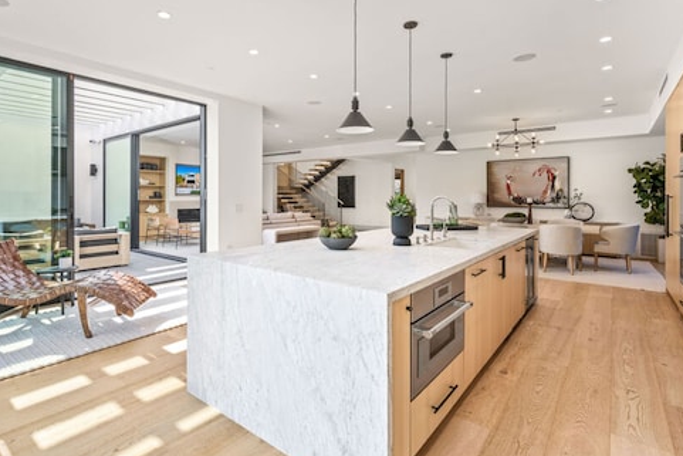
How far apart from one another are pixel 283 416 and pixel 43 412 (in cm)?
145

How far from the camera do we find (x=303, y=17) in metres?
3.10

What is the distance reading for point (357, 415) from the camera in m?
1.53

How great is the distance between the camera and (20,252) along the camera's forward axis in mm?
3842

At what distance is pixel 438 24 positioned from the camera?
3.31 metres

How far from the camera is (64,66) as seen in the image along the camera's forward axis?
3850 millimetres

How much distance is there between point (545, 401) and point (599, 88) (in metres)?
4.99

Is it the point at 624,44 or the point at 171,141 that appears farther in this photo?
the point at 171,141

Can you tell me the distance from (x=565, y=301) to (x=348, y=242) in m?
3.42

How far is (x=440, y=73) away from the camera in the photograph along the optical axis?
4.66 metres

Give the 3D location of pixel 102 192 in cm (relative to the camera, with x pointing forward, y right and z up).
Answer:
(870, -584, 88)

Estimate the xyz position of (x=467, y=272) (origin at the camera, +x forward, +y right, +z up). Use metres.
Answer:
(2.23, 0.72, -0.24)

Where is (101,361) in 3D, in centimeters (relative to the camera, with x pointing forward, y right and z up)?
(273, -179, -99)

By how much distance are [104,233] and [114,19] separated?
14.3 ft

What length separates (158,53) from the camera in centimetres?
380

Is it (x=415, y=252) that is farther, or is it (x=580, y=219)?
(x=580, y=219)

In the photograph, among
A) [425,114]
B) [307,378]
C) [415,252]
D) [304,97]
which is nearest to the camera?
[307,378]

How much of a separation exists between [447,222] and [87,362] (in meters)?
3.21

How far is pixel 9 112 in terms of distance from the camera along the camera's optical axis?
3.61m

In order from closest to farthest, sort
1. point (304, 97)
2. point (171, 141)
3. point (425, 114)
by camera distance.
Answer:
point (304, 97) → point (425, 114) → point (171, 141)

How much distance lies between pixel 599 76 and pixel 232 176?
5.15m

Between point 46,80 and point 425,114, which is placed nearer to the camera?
point 46,80

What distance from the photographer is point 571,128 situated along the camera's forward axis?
313 inches
